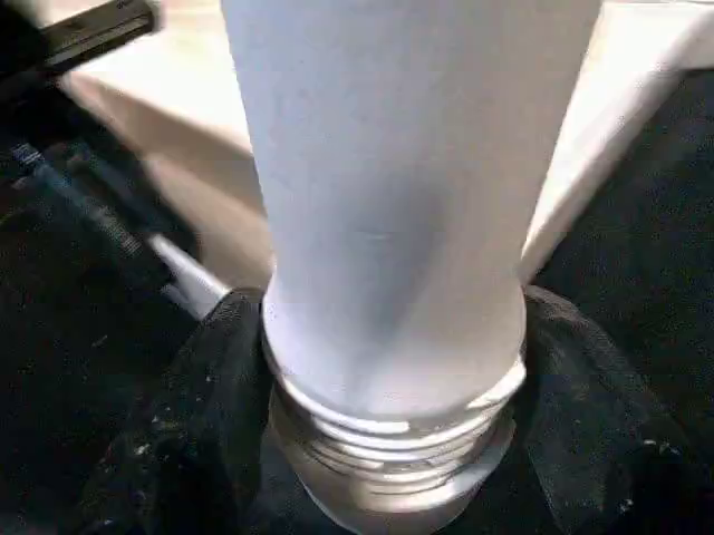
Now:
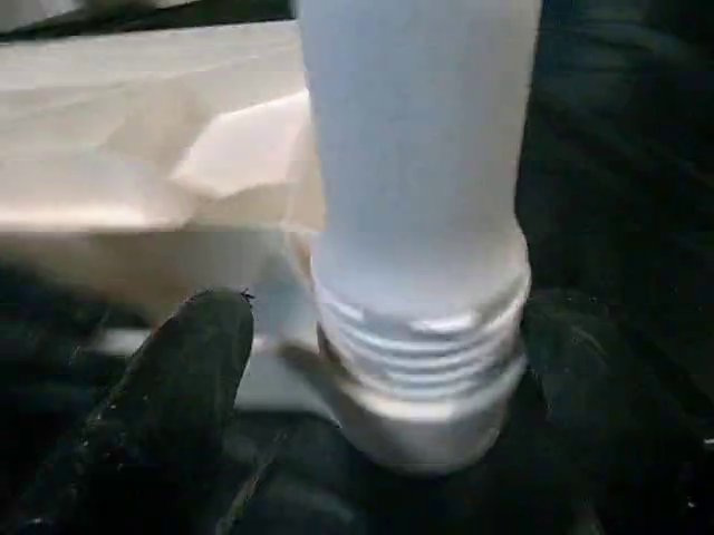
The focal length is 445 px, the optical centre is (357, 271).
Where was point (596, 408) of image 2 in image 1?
on the gripper
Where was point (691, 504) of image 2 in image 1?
on the gripper
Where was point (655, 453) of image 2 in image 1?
on the gripper
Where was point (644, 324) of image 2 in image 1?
out of view
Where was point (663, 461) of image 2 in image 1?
on the gripper
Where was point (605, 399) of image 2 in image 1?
on the gripper
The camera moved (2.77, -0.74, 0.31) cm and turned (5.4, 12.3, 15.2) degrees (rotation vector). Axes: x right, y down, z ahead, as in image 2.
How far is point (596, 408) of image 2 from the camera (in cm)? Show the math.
In image 1: it moves with the camera, so can't triangulate
Depth ~ 6.9 cm
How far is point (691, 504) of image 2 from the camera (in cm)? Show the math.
In image 1: it moves with the camera, so can't triangulate
Depth ~ 5.7 cm
